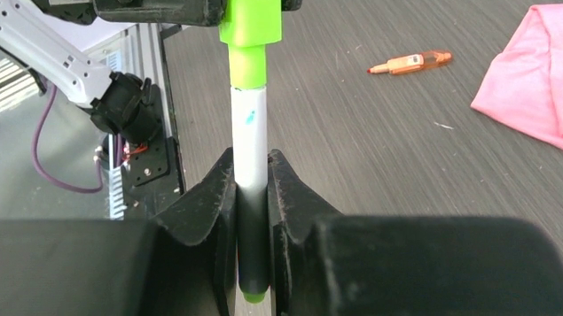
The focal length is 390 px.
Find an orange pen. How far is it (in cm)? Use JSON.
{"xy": [414, 63], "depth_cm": 54.5}
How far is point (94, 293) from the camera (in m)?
0.031
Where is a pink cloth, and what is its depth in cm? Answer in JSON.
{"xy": [560, 86], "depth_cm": 45.3}
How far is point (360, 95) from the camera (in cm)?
56.7
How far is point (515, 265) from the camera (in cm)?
3.1
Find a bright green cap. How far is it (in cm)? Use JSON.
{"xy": [252, 21], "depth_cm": 8.8}
